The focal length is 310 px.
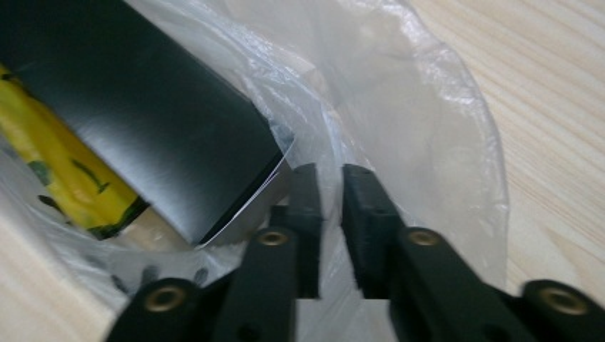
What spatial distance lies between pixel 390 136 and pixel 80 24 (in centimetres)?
15.3

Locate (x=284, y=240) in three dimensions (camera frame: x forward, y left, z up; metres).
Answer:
(0.069, 0.004, -0.016)

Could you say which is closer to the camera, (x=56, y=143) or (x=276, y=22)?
(x=56, y=143)

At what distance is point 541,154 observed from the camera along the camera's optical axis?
155mm

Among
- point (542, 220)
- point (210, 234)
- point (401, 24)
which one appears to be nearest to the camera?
point (210, 234)

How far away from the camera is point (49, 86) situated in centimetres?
13.2

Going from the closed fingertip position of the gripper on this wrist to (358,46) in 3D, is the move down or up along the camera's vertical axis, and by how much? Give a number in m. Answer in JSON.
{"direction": "up", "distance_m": 0.075}

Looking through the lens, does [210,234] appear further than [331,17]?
No

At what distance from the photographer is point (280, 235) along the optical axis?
0.071m

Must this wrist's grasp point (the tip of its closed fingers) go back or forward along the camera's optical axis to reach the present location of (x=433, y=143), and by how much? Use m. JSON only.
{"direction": "forward", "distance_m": 0.045}

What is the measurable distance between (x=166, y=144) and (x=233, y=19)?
0.093m

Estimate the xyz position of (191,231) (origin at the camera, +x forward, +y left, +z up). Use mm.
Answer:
(117, 42, -23)

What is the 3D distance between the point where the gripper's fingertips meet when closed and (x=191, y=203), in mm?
52

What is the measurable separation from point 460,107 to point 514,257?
7.8cm

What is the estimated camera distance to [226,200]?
0.392 feet

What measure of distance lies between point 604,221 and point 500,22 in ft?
0.377

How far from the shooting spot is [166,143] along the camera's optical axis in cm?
12.5

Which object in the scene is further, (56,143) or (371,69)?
(371,69)

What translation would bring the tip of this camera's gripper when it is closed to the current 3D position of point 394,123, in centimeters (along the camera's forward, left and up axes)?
(4.9, -3.9, 3.1)

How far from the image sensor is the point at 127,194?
134 mm

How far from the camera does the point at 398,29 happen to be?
0.561ft

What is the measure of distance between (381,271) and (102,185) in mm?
122

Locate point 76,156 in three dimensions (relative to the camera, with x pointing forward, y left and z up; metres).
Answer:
(0.134, 0.098, 0.006)

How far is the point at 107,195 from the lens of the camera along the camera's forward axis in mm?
133

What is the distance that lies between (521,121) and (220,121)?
150mm

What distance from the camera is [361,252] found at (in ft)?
0.251

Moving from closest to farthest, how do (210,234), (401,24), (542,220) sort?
(210,234)
(542,220)
(401,24)
